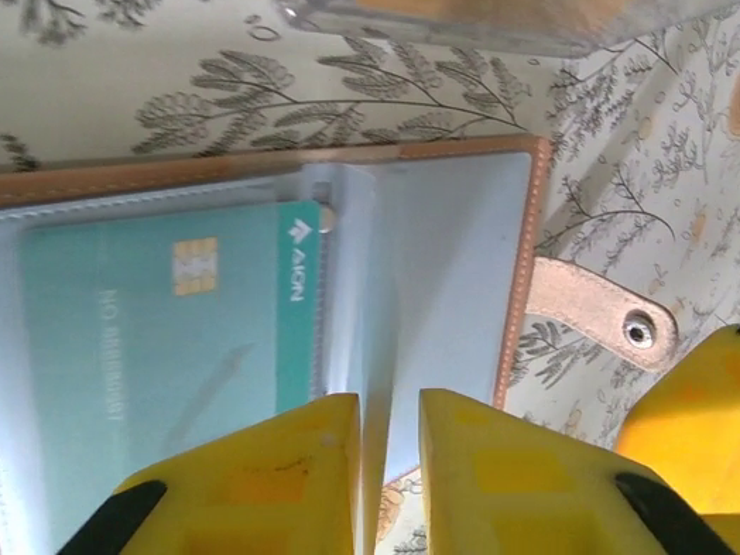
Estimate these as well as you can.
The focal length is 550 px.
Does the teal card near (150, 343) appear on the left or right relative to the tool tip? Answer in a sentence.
Relative to the gripper, the teal card near (150, 343) is on the left.
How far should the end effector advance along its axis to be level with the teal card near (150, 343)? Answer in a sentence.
Moving straight along its axis, the tool tip reaches the level of the teal card near (150, 343) after 1.4 cm.
